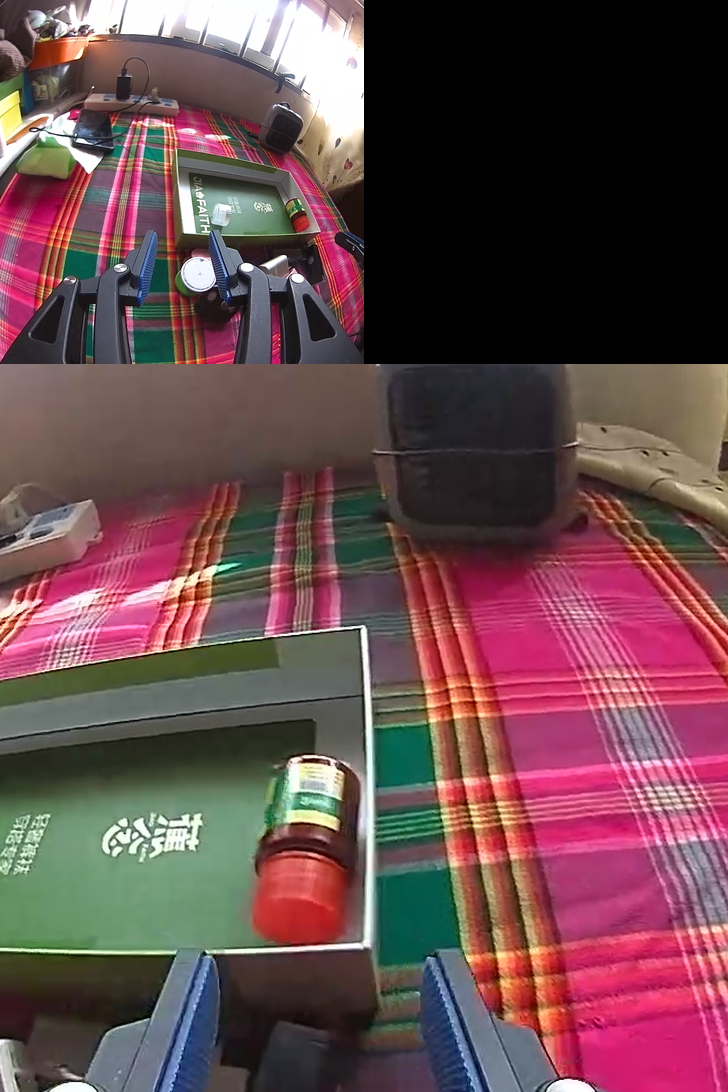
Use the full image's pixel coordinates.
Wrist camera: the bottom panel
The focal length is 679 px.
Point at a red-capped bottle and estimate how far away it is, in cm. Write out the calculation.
Pixel: (307, 851)
Opposite edges: (258, 844), (357, 854)
Size in the image = √((357 − 258)² + (854 − 844)²) = 100 px
Physical size ≈ 3.0 cm
Depth = focal length × physical size ÷ size in the image = 679 × 3.0 ÷ 100 = 20.4 cm
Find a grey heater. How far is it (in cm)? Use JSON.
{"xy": [472, 430], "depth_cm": 33.4}
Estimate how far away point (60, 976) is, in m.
0.188
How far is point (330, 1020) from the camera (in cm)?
19.2
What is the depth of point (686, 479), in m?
0.416
